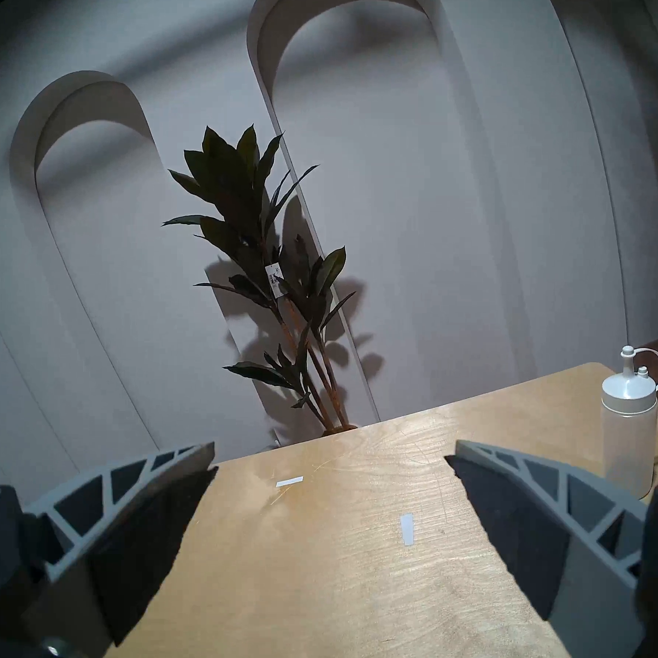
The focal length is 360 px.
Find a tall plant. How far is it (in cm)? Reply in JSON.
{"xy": [228, 177], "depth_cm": 113.6}
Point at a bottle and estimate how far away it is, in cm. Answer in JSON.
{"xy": [629, 395], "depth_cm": 28.1}
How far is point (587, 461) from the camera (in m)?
0.383
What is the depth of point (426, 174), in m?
1.573
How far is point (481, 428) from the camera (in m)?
0.510
